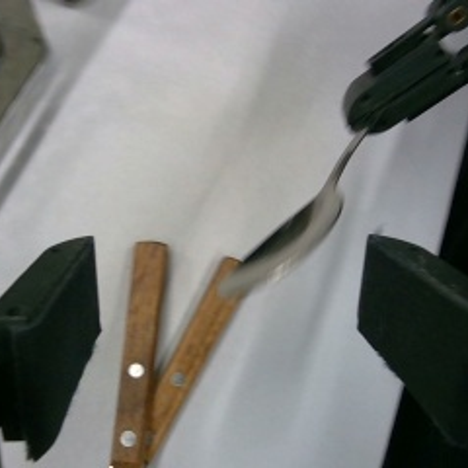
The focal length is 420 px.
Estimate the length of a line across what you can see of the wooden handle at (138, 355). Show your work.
Actual size: about 1.4 cm
Edge pixels: (122, 353), (153, 357)
Size in pixels = sqrt((153 - 122)^2 + (357 - 353)^2) = 31 px
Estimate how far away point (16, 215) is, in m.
0.218
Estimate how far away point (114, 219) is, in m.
0.219
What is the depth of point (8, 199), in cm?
22.0
